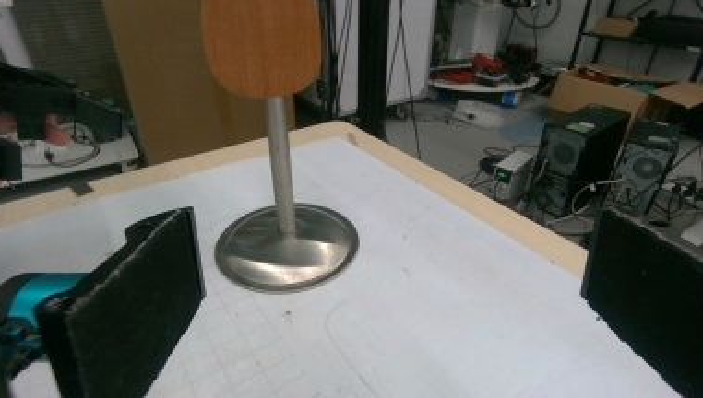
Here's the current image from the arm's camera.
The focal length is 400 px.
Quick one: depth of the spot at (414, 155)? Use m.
Approx. 2.105 metres

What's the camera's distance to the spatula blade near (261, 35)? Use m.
Approx. 0.259 metres

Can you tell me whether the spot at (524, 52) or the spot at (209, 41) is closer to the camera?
The spot at (209, 41)

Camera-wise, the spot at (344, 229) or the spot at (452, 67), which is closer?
The spot at (344, 229)

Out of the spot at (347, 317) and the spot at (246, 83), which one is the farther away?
The spot at (347, 317)

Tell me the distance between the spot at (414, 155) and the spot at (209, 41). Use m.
Approx. 1.901 metres

